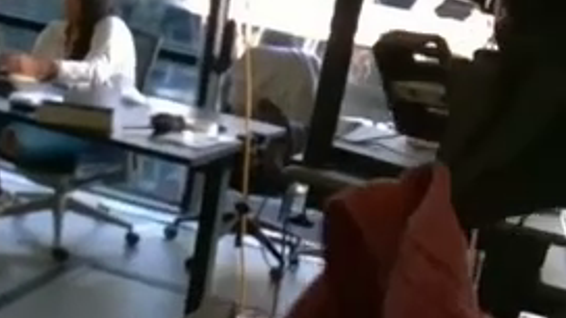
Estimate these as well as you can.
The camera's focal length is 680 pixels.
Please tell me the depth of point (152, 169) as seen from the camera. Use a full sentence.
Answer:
From where the picture was taken, point (152, 169) is about 3.89m away.
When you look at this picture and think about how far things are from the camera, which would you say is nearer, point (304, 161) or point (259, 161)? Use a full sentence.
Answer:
Of point (304, 161) and point (259, 161), the lower depth value goes to point (304, 161).
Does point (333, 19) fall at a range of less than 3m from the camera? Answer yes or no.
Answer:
yes
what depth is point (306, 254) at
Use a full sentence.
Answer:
Point (306, 254) is at a depth of 3.61m.
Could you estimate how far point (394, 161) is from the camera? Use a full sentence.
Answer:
Relative to the camera, point (394, 161) sits at a depth of 1.17m.
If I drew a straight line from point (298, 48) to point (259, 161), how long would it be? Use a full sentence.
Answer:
Point (298, 48) and point (259, 161) are 1.15m apart.
